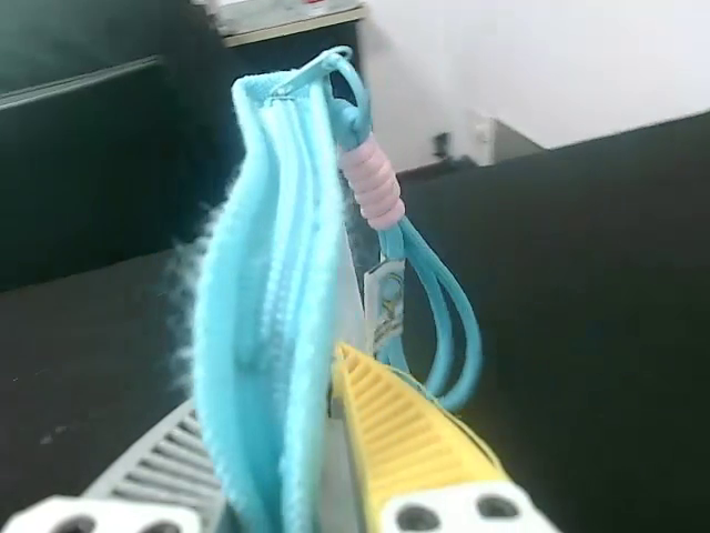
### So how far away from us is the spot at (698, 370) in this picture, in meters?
~0.275m

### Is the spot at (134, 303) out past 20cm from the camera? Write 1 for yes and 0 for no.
1

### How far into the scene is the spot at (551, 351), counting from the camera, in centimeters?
~30.0cm

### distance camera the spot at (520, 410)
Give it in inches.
~10.8in

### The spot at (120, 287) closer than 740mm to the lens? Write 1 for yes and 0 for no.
1

